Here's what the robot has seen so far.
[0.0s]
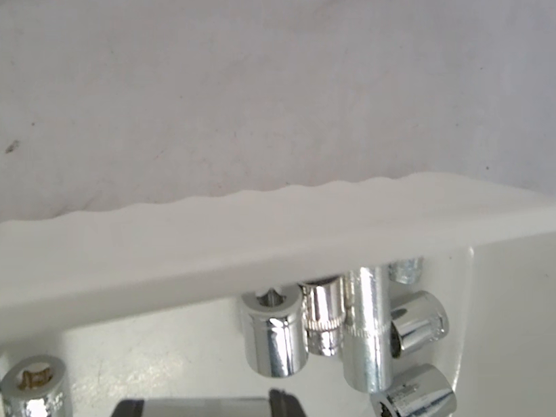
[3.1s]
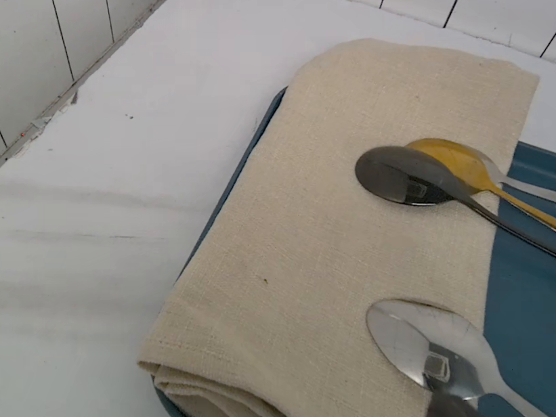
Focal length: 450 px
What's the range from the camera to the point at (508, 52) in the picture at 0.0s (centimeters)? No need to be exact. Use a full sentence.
The camera is separated from the point at (508, 52) in the picture at 0.0s by 17cm.

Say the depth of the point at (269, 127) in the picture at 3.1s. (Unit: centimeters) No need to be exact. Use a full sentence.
The point at (269, 127) in the picture at 3.1s sits 29cm from the camera.

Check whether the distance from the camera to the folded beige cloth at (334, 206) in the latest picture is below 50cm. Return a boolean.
True

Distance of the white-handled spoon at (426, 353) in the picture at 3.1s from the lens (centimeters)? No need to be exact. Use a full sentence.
Seen from the camera, the white-handled spoon at (426, 353) in the picture at 3.1s lies at a depth of 23cm.

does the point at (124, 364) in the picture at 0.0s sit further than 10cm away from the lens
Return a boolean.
True

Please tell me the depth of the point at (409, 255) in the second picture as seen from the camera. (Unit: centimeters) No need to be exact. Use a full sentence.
Relative to the camera, the point at (409, 255) in the second picture sits at a depth of 26cm.

